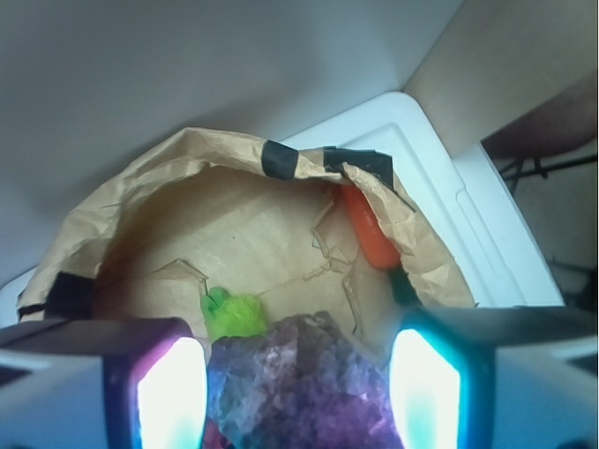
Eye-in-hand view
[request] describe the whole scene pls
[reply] The wrist camera looks down into an open, crumpled brown paper bag with black patches around its rim. Inside are a few colourful items, including an orange one and a green one, and a purplish-grey lumpy item sits between the glowing gripper fingers. A white plastic surface and a grey panel are behind the bag.
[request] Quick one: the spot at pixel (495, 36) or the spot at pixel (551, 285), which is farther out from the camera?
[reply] The spot at pixel (551, 285)
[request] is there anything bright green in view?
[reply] yes, a bright green item
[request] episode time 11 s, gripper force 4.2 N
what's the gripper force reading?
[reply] 4.2 N
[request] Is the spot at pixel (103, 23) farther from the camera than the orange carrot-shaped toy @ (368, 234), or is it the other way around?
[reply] The orange carrot-shaped toy @ (368, 234)
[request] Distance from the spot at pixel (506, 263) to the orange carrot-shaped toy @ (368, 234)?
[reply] 132 mm
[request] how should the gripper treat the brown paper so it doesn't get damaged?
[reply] go gently, don't snag or tear the rim
